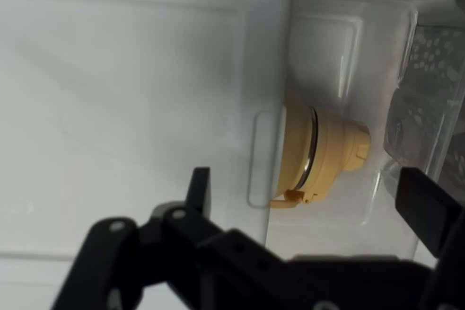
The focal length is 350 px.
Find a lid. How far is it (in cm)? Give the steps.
Pixel: (326, 154)
Endpoints: (316, 201), (329, 112)
Apparent span = sqrt((329 - 316)**2 + (201 - 112)**2) = 90 px
Actual span ~ 7.0 cm
Distance from the camera = focal length * actual span / apparent span = 350 * 7.0 / 90 = 27.2 cm
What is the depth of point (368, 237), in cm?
33.1
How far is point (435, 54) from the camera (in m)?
0.256
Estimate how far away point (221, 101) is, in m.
0.179
